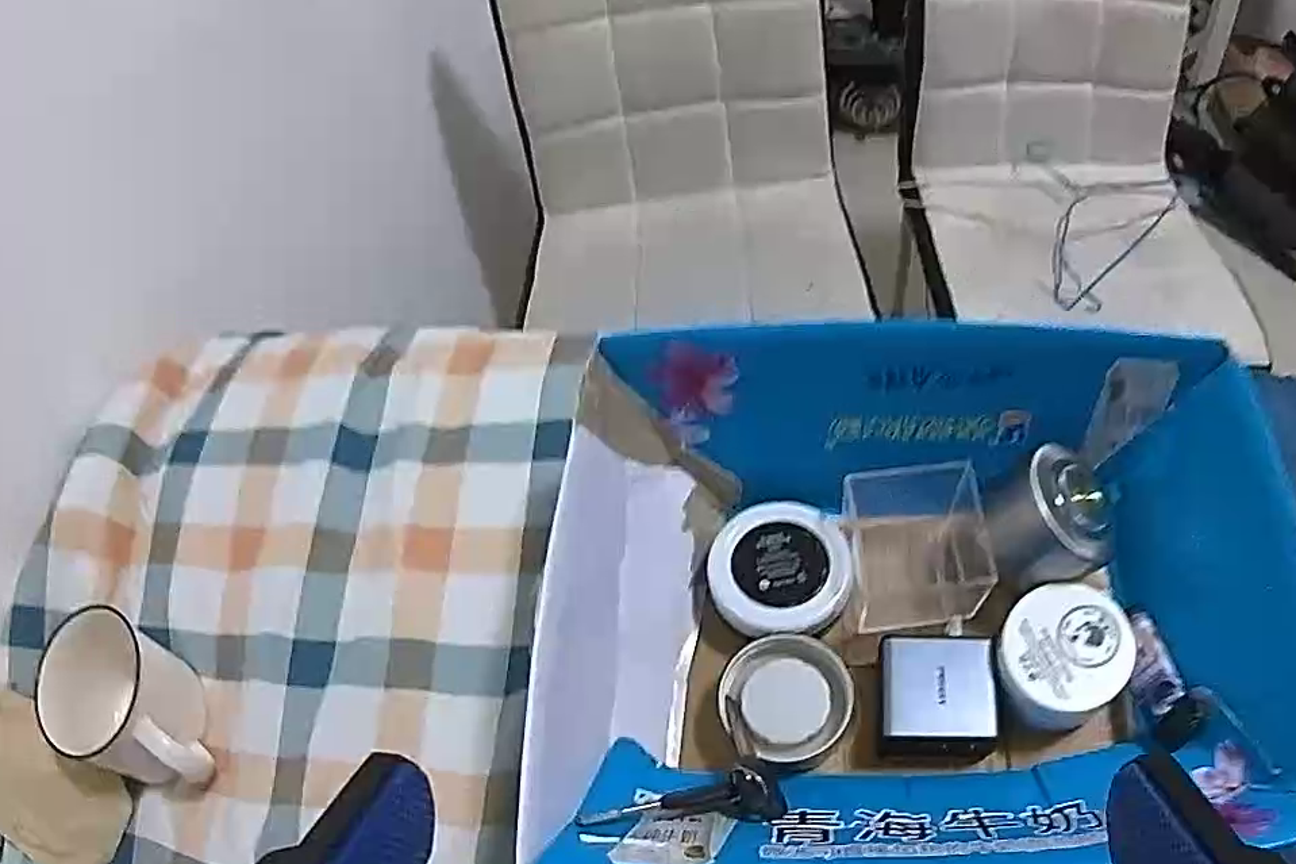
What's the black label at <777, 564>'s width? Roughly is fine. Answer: about 5cm
